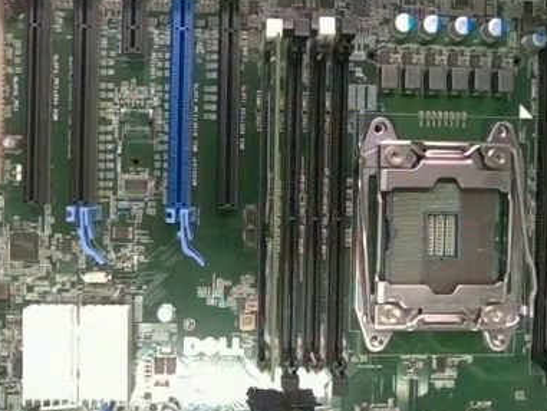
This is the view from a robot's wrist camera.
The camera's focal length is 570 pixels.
range to the green motherboard @ (158, 278):
24.7 centimetres
the green motherboard @ (158, 278) distance from the CPU socket @ (441, 227):
12.7 centimetres
est. distance pixel (372, 173) to pixel (233, 66):
7.7 centimetres
camera-to-pixel (7, 358) distance:
24.3 centimetres
measured depth of pixel (127, 45):
23.6 centimetres
